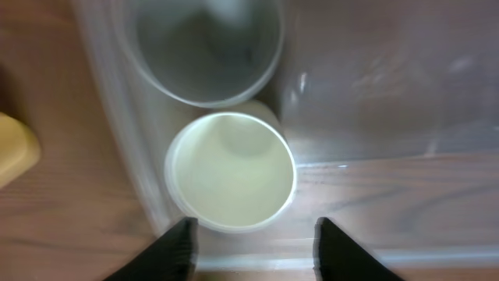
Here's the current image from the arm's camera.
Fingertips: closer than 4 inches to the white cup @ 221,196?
Yes.
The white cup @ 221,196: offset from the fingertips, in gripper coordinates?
Left: 0.8 inches, then down: 1.4 inches, then forward: 2.6 inches.
